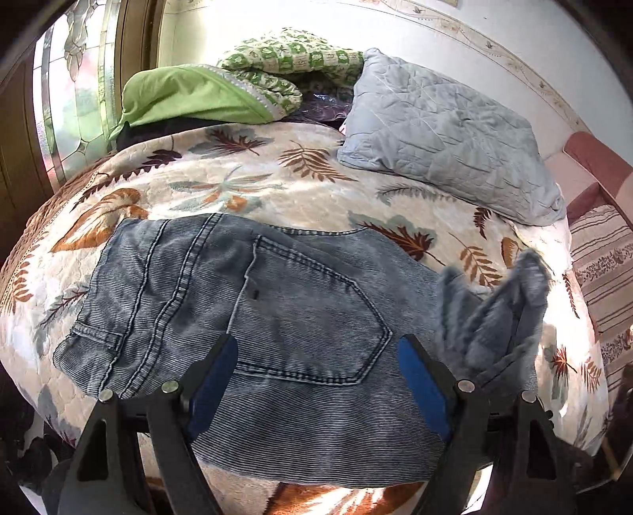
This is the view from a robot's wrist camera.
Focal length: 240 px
Point [136, 119] has a depth from the camera of 34.2 cm.
The distance from the camera to the plain green cloth at [190, 99] is 35.9 cm.
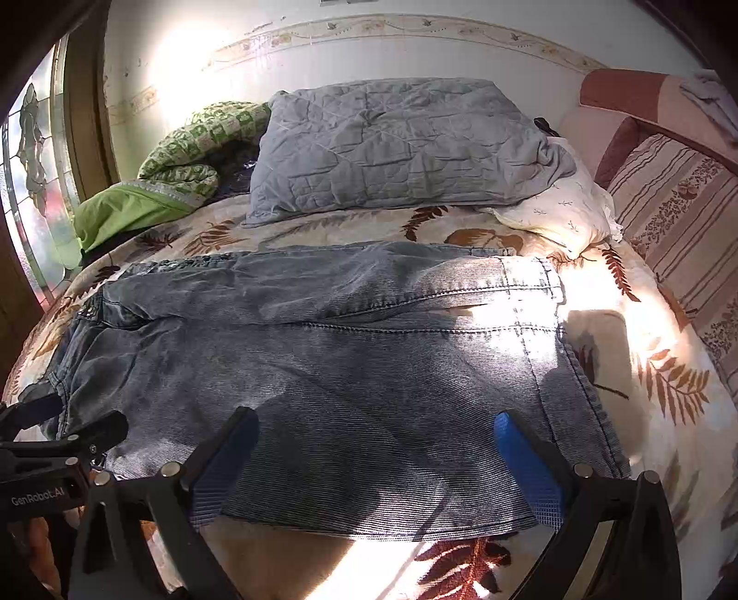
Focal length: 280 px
The white pillow at [563, 212] has a depth from the camera of 36.7 cm.
The distance from the camera to point [207, 220] is 53.2 cm.
